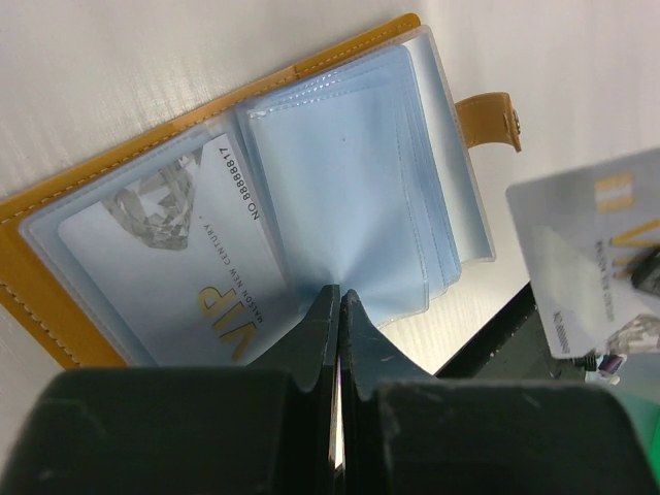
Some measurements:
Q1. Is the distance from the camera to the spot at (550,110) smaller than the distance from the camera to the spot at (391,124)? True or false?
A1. False

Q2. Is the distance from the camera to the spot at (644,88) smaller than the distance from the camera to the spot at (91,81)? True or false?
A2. False

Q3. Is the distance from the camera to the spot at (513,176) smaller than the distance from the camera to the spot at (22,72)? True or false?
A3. False

